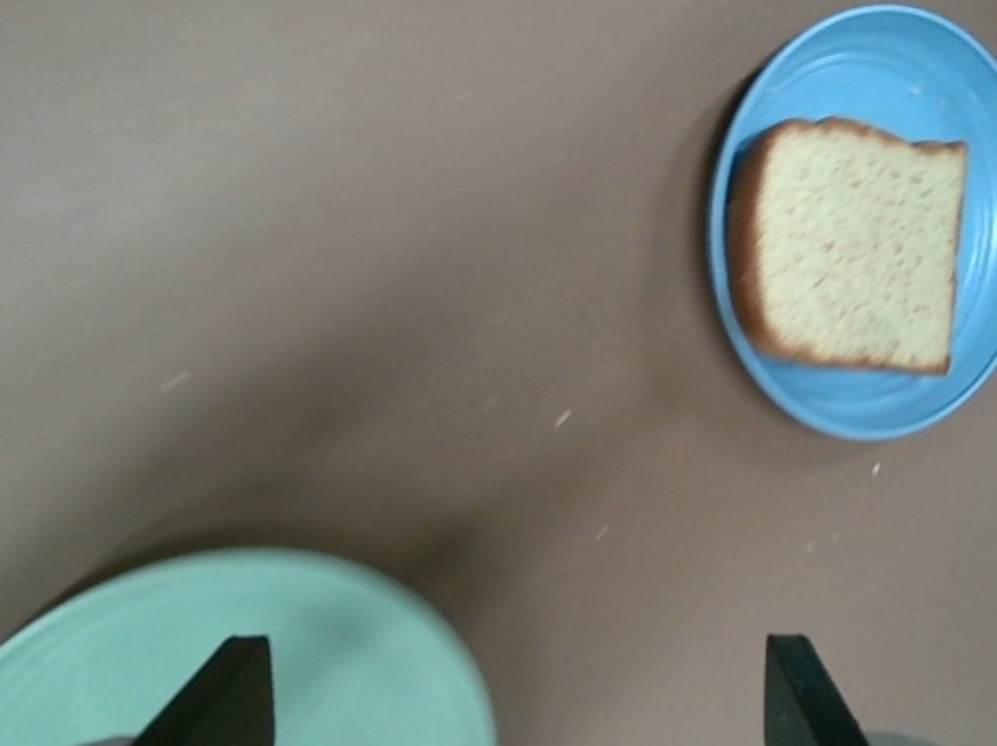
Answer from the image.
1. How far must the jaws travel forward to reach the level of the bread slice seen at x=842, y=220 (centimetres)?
Around 20.8 cm
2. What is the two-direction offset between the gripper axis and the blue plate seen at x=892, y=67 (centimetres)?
Right 16.3 cm, up 17.0 cm
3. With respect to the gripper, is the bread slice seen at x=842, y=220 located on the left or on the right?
Right
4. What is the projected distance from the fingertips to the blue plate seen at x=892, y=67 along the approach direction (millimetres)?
Around 252 mm
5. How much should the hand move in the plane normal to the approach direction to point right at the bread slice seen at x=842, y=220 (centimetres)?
Right 12.7 cm, up 9.5 cm
